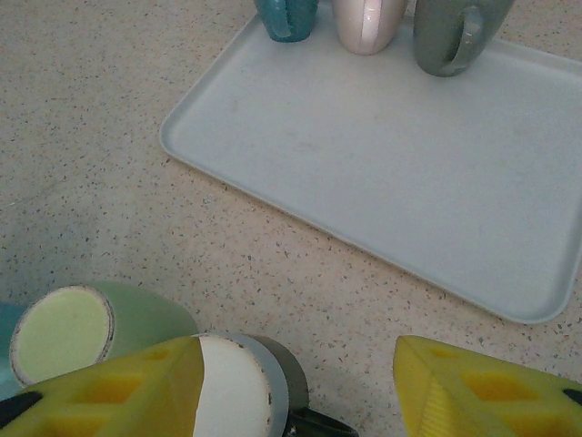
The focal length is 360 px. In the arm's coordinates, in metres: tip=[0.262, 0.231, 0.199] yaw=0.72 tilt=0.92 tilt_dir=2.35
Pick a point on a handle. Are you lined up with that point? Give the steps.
Handle: at (306, 422)
Going straight down, the gripper lands at: (318, 381)
Offset right in the picture: about -0.006 m
Offset up in the picture: about -0.023 m
Picture right, in the arm's axes = (cos(yaw), sin(yaw)) = (cos(0.72), sin(0.72)) = (0.752, 0.659)
Picture up, in the arm's axes = (-sin(yaw), cos(yaw)) = (-0.659, 0.752)
Move = offset right * picture right + offset up * picture up = -0.006 * (0.752, 0.659) + (-0.023) * (-0.659, 0.752) = (0.011, -0.021) m
New position = tip + move = (0.262, 0.231) + (0.011, -0.021) = (0.273, 0.210) m
Length of the move = sqrt(0.011^2 + (-0.021)^2) = 0.024 m
Lined up (within 0.02 m)? 0.024 >= 0.02, so no
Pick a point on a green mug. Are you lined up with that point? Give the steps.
Green mug: at (79, 327)
Going straight down, the gripper lands at: (318, 381)
Offset right in the picture: about -0.123 m
Offset up in the picture: about 0.024 m
Picture right, in the arm's axes = (cos(yaw), sin(yaw)) = (cos(0.72), sin(0.72)) = (0.752, 0.659)
Picture up, in the arm's axes = (-sin(yaw), cos(yaw)) = (-0.659, 0.752)
Move = offset right * picture right + offset up * picture up = -0.123 * (0.752, 0.659) + 0.024 * (-0.659, 0.752) = (-0.108, -0.063) m
New position = tip + move = (0.262, 0.231) + (-0.108, -0.063) = (0.154, 0.168) m
Length of the move = sqrt((-0.108)^2 + (-0.063)^2) = 0.125 m
Lined up (within 0.02 m)? 0.125 >= 0.02, so no
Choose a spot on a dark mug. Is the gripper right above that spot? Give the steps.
Dark mug: at (285, 15)
Going straight down, the gripper lands at: (318, 381)
Offset right in the picture: about -0.014 m
Offset up in the picture: about 0.296 m
Picture right, in the arm's axes = (cos(yaw), sin(yaw)) = (cos(0.72), sin(0.72)) = (0.752, 0.659)
Picture up, in the arm's axes = (-sin(yaw), cos(yaw)) = (-0.659, 0.752)
Move = offset right * picture right + offset up * picture up = -0.014 * (0.752, 0.659) + 0.296 * (-0.659, 0.752) = (-0.206, 0.213) m
New position = tip + move = (0.262, 0.231) + (-0.206, 0.213) = (0.056, 0.444) m
Length of the move = sqrt((-0.206)^2 + 0.213^2) = 0.296 m
Lined up (within 0.02 m)? 0.296 >= 0.02, so no
